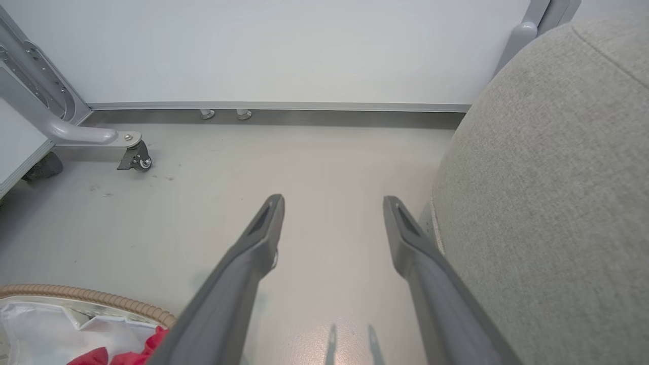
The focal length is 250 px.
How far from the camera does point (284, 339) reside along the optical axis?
1.096 feet

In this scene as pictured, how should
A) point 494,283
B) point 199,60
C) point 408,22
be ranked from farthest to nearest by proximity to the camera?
point 199,60
point 408,22
point 494,283

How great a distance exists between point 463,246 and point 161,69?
61.9 centimetres

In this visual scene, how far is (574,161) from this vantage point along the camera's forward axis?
0.428 ft

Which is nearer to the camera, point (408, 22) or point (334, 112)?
point (408, 22)

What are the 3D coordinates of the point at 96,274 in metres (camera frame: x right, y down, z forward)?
(-0.387, 0.159, 0.407)

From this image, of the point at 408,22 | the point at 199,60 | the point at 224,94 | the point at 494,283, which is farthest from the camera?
the point at 224,94

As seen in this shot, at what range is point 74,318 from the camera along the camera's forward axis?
259 mm

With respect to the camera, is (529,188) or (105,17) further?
(105,17)

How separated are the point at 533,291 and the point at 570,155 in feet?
0.262

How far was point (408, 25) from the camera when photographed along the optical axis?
0.407 metres

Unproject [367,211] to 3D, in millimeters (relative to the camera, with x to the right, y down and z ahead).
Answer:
(79, 55, 452)

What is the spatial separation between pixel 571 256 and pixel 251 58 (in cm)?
52.1

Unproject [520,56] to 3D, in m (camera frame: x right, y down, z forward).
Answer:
(0.163, -0.104, 0.201)

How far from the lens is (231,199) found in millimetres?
486

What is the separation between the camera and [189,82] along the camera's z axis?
529 millimetres

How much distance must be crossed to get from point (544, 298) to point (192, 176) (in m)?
0.574

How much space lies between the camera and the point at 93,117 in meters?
0.701

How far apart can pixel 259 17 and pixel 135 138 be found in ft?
1.156

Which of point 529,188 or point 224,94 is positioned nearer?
point 529,188

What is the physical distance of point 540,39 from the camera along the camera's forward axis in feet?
0.627

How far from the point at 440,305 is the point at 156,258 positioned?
48.6cm

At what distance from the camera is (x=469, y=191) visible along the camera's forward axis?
0.723 ft
